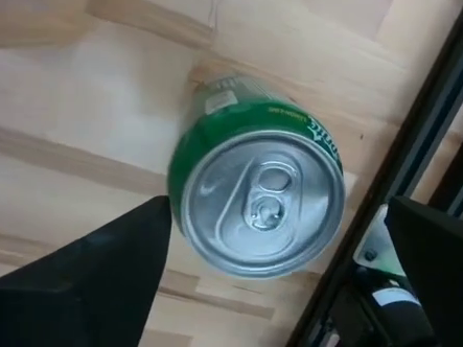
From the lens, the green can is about 110 mm away.
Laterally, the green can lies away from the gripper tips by 11 mm to the left.
